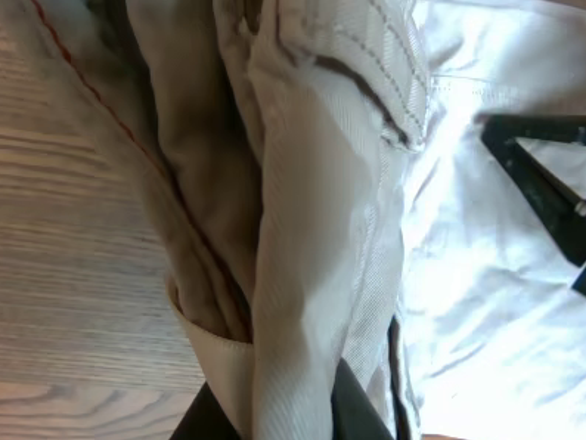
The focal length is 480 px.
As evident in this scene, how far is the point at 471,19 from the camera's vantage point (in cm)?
26.1

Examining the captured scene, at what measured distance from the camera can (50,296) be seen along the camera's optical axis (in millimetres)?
286

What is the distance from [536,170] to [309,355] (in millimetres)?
205

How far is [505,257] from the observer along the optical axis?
29.6 cm

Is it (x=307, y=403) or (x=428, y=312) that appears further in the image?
(x=428, y=312)

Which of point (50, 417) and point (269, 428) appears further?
point (50, 417)

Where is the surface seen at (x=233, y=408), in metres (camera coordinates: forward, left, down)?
(0.070, 0.009, 0.027)

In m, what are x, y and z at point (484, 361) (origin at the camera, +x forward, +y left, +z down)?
(0.308, -0.122, 0.090)

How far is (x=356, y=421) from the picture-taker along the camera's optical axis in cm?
6.6

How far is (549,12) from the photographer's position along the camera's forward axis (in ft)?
0.88

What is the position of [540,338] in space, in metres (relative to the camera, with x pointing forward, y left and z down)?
(0.310, -0.159, 0.076)

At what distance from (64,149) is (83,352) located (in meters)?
0.13

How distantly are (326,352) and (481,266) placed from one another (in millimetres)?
246

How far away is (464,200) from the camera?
0.29 meters

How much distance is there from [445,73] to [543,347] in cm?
18.7

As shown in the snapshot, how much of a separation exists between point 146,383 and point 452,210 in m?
0.22

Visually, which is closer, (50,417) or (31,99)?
(31,99)

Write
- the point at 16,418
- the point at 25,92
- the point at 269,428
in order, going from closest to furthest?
1. the point at 269,428
2. the point at 25,92
3. the point at 16,418

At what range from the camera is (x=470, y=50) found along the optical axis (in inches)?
10.41

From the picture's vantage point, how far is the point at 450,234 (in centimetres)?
29.1

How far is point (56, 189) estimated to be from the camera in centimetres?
26.7

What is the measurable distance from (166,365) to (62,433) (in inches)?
3.35

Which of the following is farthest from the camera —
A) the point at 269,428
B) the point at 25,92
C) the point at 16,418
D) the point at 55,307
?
the point at 16,418
